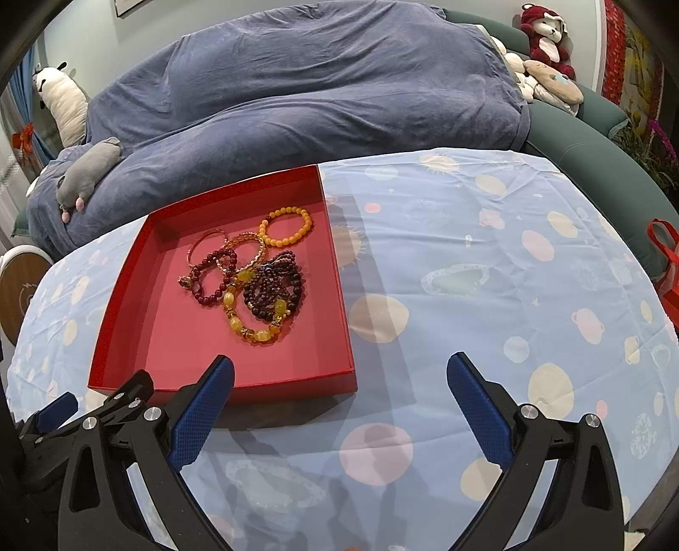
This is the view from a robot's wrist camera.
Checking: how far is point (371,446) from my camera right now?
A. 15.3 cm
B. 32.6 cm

A

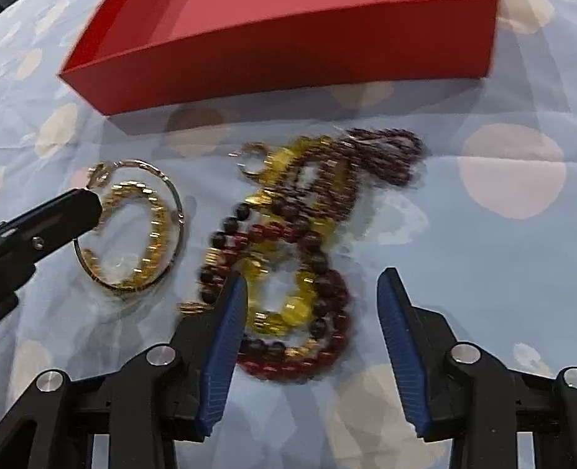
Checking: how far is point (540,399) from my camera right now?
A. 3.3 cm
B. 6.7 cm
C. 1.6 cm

B

